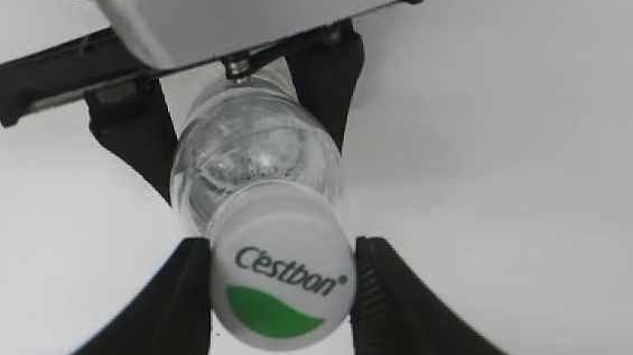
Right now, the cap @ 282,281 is 1.1 cm from the gripper tips.
